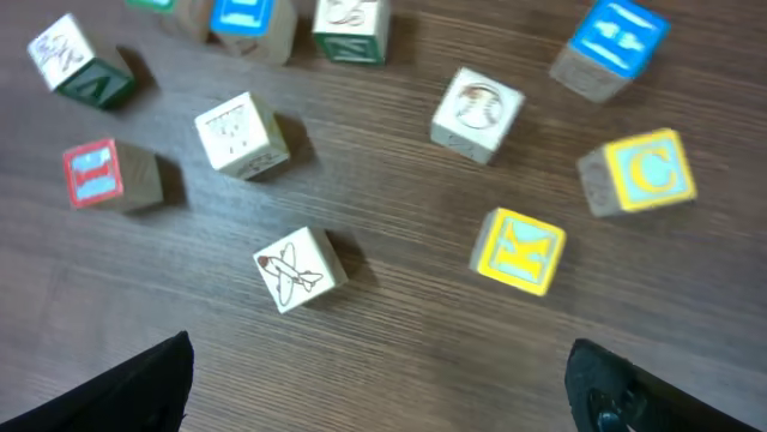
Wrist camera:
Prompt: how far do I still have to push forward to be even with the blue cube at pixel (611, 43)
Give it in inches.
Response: 4.5 inches

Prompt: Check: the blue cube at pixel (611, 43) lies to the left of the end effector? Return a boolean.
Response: false

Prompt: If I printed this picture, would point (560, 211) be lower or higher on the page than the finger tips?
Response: higher

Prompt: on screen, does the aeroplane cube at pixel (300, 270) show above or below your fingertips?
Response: above

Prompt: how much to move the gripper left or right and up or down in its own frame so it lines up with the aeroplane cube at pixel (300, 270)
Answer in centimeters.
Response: 3.6 centimeters to the left, then 2.5 centimeters down

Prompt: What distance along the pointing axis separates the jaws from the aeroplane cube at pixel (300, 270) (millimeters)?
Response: 78 millimeters

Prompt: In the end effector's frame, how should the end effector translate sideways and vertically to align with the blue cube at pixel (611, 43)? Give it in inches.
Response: 4.0 inches to the right, then 2.7 inches up

